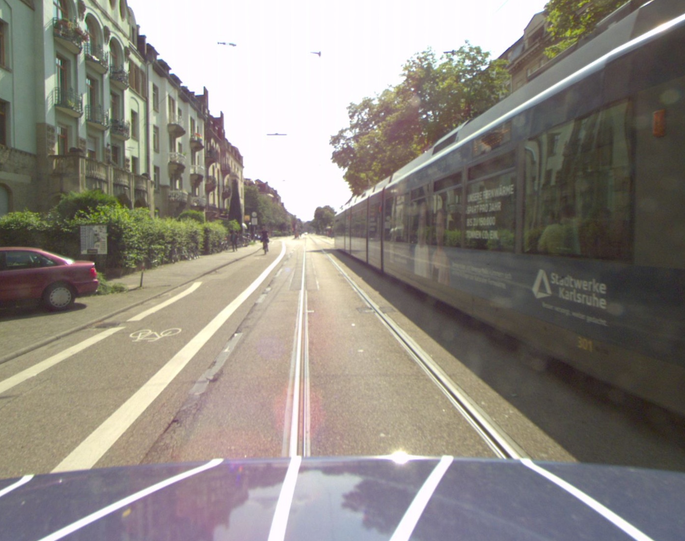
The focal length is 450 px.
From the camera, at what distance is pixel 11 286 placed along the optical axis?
27.4 ft

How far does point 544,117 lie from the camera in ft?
14.9

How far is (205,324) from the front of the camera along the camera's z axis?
8.32 m

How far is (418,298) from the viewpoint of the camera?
37.3 feet

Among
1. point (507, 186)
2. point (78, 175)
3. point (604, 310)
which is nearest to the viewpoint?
point (604, 310)

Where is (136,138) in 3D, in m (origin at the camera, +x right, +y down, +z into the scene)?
(-15.75, -10.01, 31.65)

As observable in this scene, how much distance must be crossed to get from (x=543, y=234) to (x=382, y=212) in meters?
9.34

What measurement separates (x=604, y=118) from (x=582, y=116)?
34cm

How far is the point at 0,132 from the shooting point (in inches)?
688

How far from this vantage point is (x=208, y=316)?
9.13 m

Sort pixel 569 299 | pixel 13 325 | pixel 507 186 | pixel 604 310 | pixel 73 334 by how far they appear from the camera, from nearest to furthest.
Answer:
pixel 604 310 < pixel 569 299 < pixel 507 186 < pixel 73 334 < pixel 13 325

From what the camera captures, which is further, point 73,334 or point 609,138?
point 73,334

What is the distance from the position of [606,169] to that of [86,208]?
54.6 ft

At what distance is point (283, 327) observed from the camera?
8.04 metres

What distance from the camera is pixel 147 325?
27.9 ft

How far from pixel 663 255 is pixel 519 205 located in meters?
1.55

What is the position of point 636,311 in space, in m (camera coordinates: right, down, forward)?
(2.03, 0.28, 3.43)

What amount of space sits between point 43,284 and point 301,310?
17.9ft

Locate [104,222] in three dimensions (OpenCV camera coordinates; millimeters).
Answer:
(-8936, -1789, 15677)

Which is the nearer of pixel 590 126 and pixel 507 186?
pixel 590 126

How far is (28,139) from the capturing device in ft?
61.2

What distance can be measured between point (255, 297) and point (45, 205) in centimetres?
1450

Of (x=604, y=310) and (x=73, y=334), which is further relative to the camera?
(x=73, y=334)
